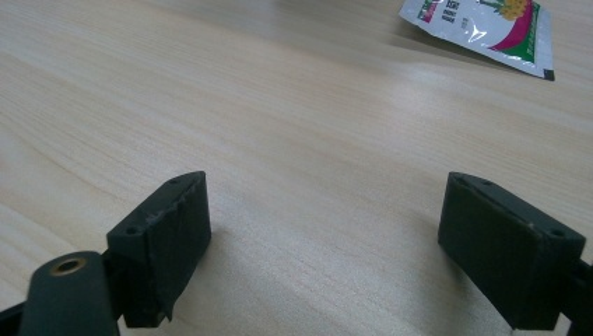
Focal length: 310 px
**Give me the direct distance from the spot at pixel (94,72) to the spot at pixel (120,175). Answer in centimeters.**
about 7.3 cm

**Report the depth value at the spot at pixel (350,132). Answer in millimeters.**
about 131 mm

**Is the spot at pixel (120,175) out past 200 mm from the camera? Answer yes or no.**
no

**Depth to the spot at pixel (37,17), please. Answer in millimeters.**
about 187 mm

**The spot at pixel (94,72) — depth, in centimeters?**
about 15.6 cm

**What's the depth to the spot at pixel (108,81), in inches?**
about 6.0 in

